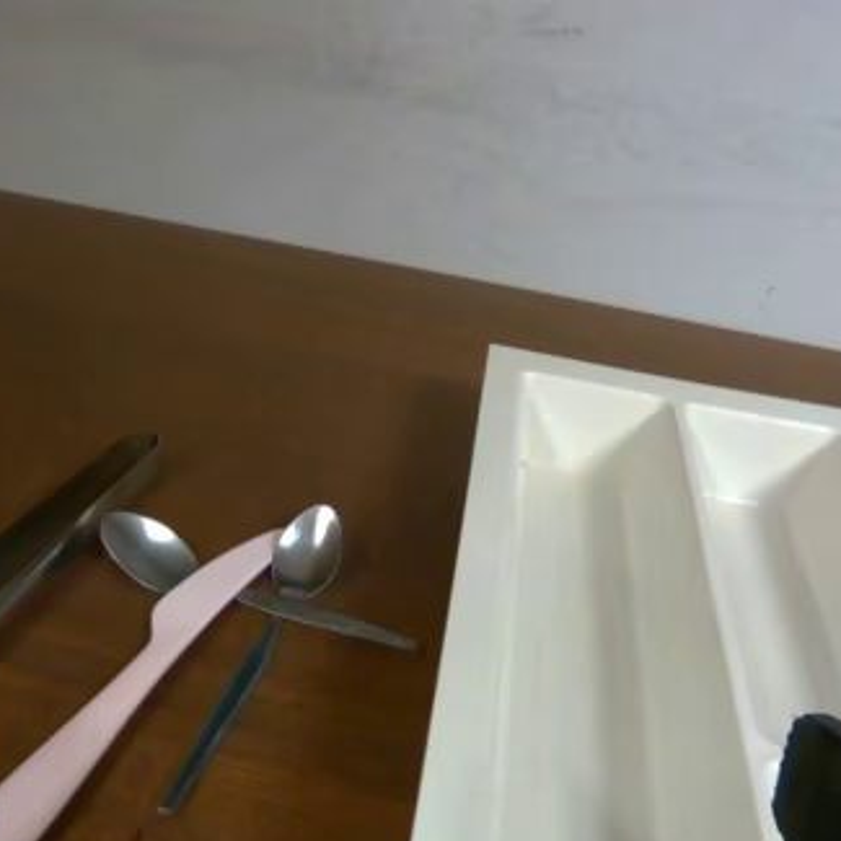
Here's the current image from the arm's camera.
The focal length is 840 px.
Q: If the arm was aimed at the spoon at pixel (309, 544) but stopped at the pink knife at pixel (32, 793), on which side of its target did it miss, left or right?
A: left
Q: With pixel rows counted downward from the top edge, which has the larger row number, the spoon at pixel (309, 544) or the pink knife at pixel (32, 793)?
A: the pink knife
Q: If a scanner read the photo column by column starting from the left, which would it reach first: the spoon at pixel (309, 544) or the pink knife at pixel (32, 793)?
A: the pink knife
